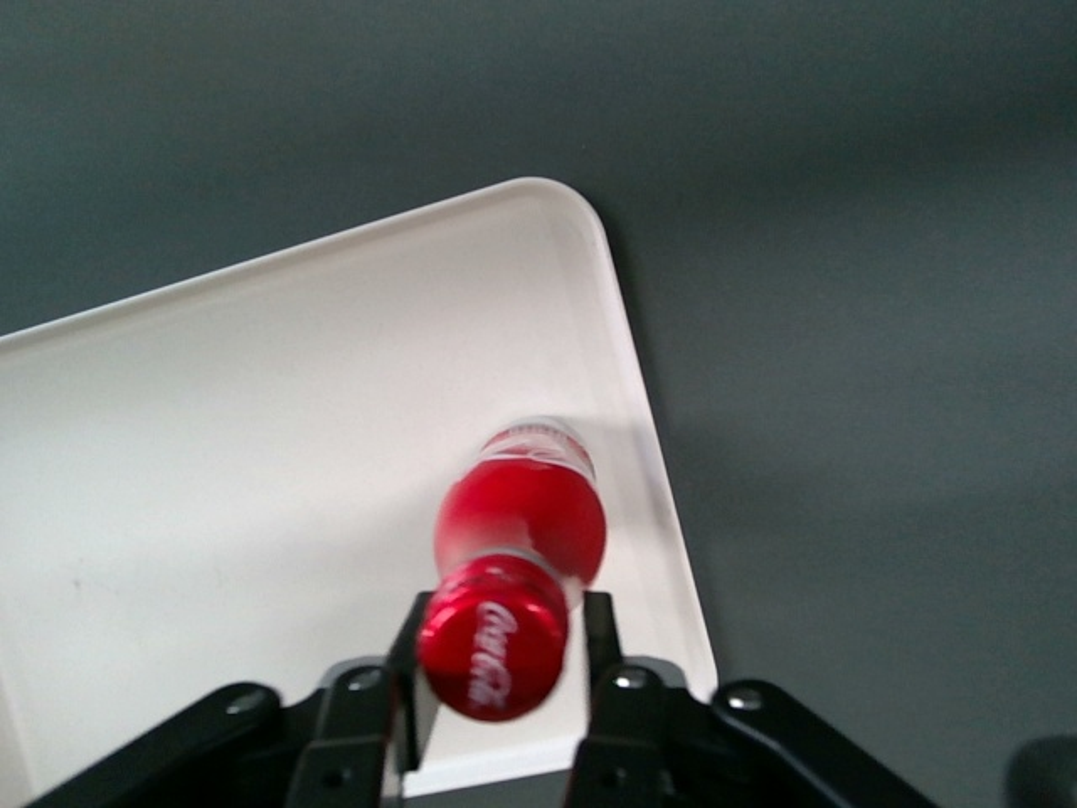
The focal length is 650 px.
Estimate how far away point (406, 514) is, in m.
0.304
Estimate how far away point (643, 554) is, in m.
0.295
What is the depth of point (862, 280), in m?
0.282
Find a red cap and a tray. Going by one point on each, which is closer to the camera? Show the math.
Red cap: pixel (495, 623), depth ≈ 11.6 cm
Tray: pixel (233, 445), depth ≈ 31.0 cm
Depths: 11.6 < 31.0
Answer: red cap
